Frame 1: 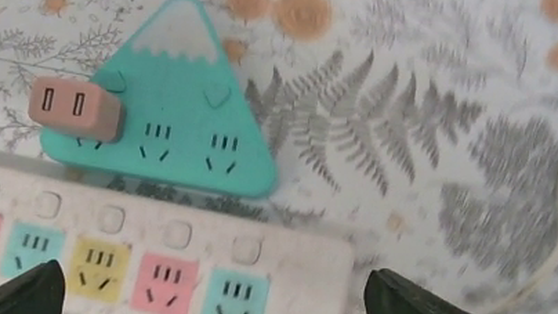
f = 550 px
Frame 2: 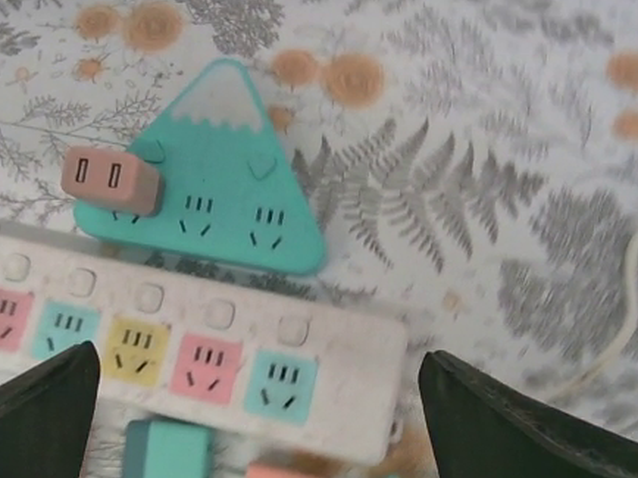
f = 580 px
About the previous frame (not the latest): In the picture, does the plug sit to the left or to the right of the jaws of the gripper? left
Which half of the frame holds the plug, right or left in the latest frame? left
